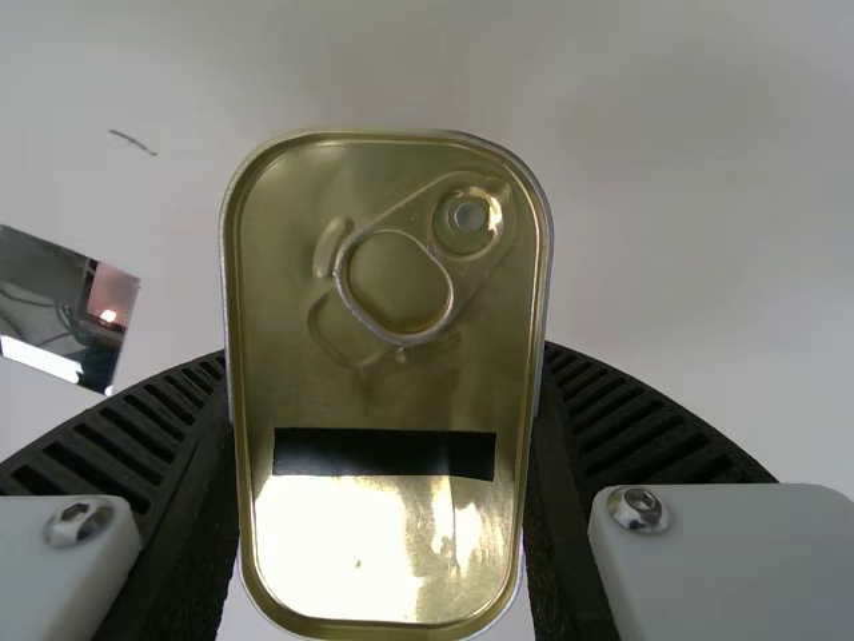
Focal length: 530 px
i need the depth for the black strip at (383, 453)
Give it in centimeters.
9.2 centimeters
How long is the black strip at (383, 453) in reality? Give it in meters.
0.039 meters
